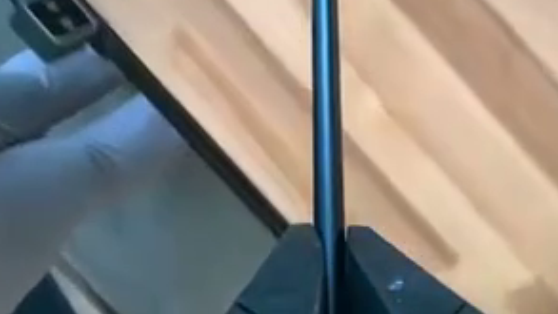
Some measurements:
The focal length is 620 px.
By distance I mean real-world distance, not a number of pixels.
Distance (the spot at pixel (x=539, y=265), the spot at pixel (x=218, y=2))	29.0 cm
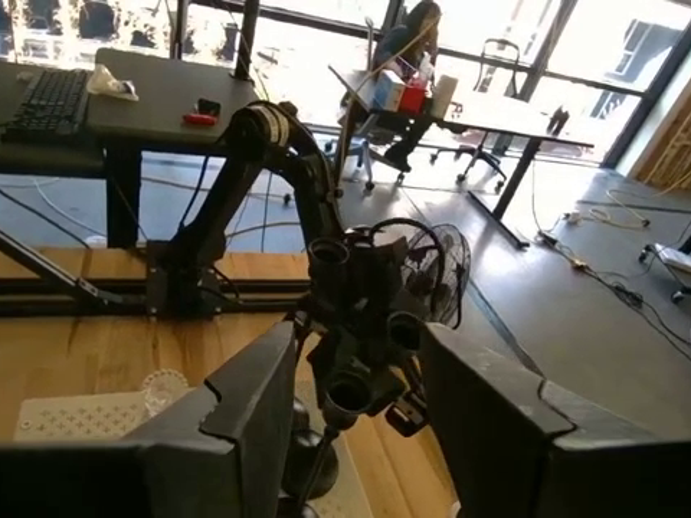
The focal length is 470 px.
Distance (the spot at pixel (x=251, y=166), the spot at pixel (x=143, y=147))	58.9 cm
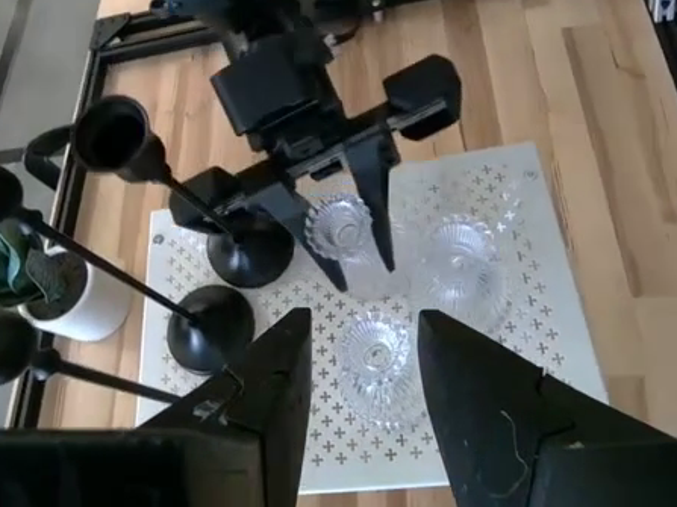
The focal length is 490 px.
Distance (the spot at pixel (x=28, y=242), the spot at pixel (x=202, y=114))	30.6 cm
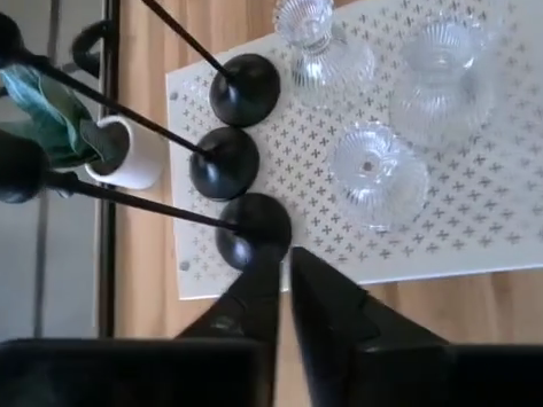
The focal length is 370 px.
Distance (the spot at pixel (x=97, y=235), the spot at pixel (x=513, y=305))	55.1 cm
